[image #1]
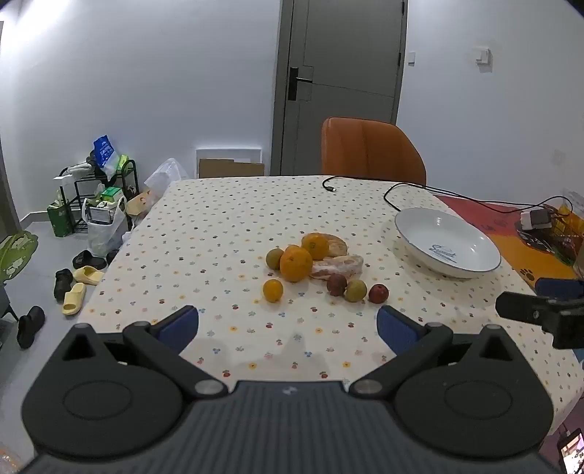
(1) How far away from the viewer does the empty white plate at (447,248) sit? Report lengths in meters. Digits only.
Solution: 0.44
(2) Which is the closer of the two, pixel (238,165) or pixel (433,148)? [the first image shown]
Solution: pixel (433,148)
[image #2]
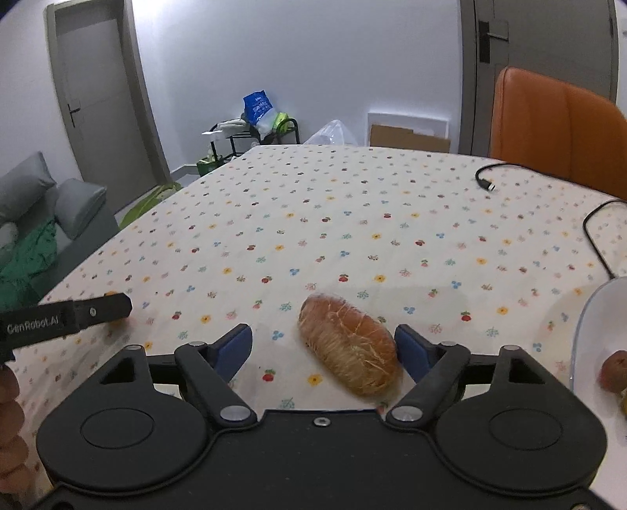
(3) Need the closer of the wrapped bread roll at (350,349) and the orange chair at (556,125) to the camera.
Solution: wrapped bread roll
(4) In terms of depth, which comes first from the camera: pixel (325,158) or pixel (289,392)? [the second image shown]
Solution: pixel (289,392)
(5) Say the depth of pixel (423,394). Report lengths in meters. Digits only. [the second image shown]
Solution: 0.06
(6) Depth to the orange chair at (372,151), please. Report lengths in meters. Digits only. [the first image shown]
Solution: 0.89
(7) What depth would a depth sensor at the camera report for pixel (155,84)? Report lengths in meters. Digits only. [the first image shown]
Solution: 1.44
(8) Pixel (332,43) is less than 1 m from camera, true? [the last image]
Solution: No.
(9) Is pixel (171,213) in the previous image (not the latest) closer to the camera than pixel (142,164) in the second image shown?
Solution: Yes.
